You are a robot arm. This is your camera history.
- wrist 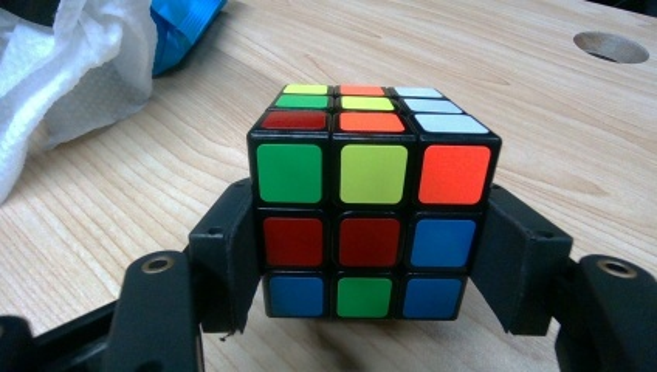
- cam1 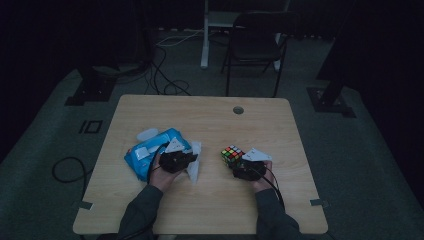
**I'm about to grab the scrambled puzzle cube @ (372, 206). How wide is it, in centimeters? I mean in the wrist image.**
Around 5.6 cm across.

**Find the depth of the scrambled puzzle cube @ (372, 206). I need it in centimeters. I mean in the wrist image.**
Maybe 8.0 cm.

